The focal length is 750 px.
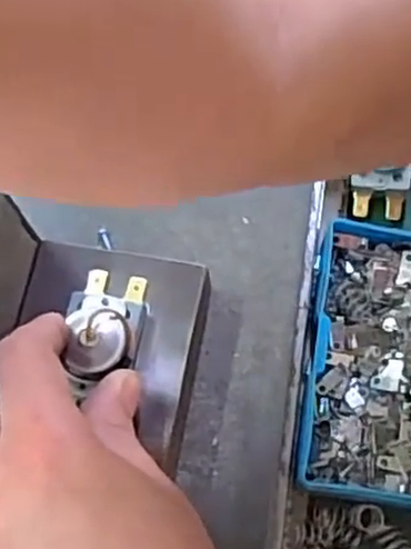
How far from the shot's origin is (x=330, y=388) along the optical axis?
31.2 cm

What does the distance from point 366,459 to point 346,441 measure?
11 millimetres

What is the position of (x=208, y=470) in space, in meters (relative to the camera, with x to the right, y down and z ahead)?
(0.001, 0.075, 0.283)

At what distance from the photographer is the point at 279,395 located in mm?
300

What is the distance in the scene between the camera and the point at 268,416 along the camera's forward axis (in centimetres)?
29.6

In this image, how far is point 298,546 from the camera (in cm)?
29.0

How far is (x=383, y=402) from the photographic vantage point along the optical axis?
0.312 m

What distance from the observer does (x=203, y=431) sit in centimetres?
28.8

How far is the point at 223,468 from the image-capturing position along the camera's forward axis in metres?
0.284

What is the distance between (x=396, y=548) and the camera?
0.290 metres

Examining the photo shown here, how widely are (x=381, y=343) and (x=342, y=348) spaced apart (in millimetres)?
17

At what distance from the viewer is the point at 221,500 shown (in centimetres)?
28.0

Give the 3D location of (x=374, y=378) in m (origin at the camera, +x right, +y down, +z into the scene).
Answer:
(0.073, 0.045, 0.315)

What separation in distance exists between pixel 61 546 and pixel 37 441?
0.028 meters

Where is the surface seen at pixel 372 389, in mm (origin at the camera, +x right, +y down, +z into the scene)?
(71, 49, 314)

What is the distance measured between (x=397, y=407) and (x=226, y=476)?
0.265 feet

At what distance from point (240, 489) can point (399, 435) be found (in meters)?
0.073
